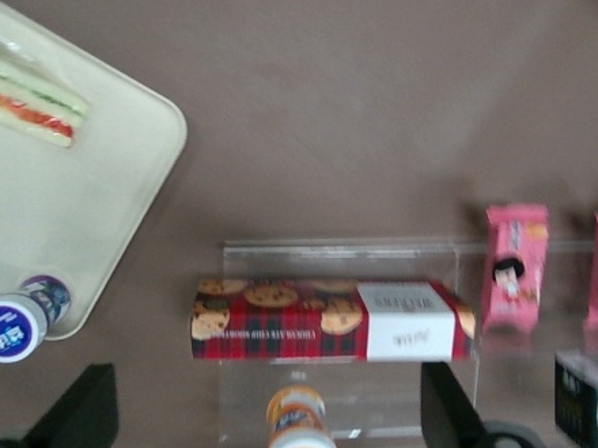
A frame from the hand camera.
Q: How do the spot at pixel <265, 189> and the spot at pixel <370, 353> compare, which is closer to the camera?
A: the spot at pixel <370, 353>
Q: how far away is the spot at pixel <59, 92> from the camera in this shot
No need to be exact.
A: 485 millimetres
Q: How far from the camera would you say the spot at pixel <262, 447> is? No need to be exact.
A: 565 millimetres
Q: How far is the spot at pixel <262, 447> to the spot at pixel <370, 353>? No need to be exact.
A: 201 millimetres
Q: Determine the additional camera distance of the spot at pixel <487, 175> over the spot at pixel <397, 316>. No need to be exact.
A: 98 millimetres
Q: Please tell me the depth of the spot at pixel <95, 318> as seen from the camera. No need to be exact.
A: 531 millimetres
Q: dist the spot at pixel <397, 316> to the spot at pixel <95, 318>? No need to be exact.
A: 299 millimetres
